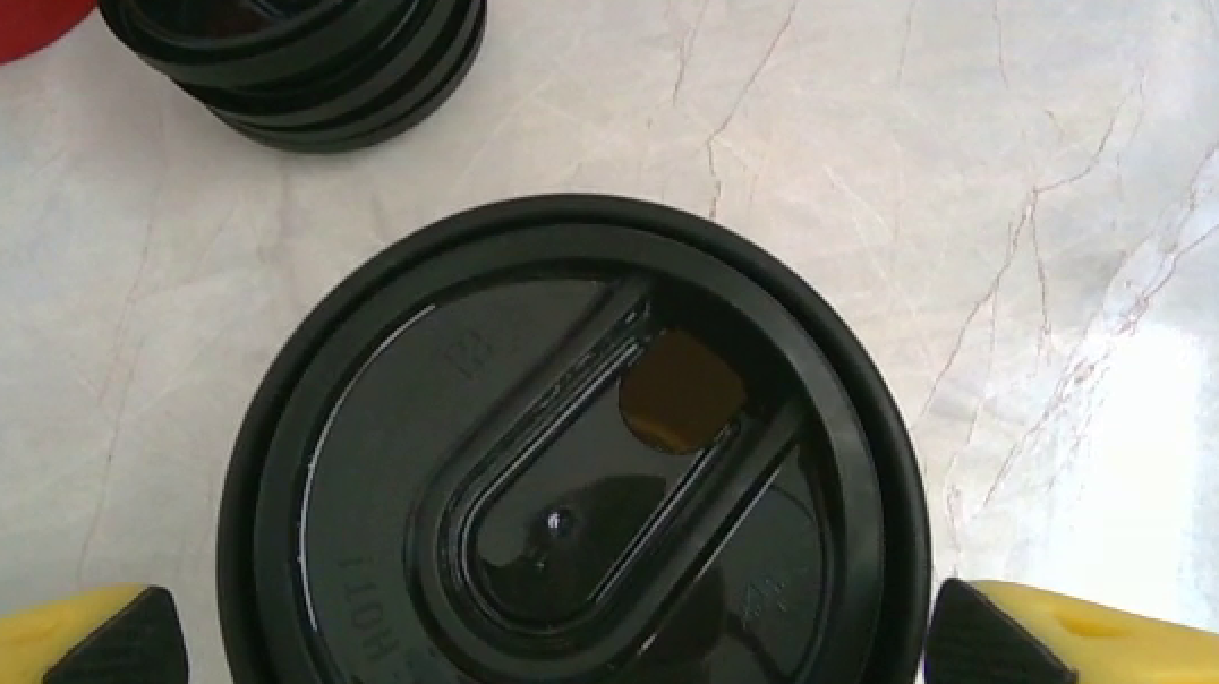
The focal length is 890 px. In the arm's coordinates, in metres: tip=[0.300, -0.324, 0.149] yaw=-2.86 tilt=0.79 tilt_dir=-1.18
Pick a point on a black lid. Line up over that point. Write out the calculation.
Black lid: at (572, 531)
Spot straight below the gripper: (572, 625)
Offset right in the image ≈ 0.000 m
Offset up in the image ≈ 0.011 m
Image right, in the arm's axes = (cos(yaw), sin(yaw)) = (cos(-2.86), sin(-2.86)) = (-0.961, -0.278)
Image up, in the arm's axes = (-sin(yaw), cos(yaw)) = (0.278, -0.961)
Move = offset right * image right + offset up * image up = 0.000 * (-0.961, -0.278) + 0.011 * (0.278, -0.961) = (0.003, -0.011) m
Target = tip + move = (0.300, -0.324) + (0.003, -0.011) = (0.303, -0.335) m
Distance to move = sqrt(0.003^2 + (-0.011)^2) = 0.011 m
Already lined up (within 0.02 m)? 0.011 < 0.02, so yes
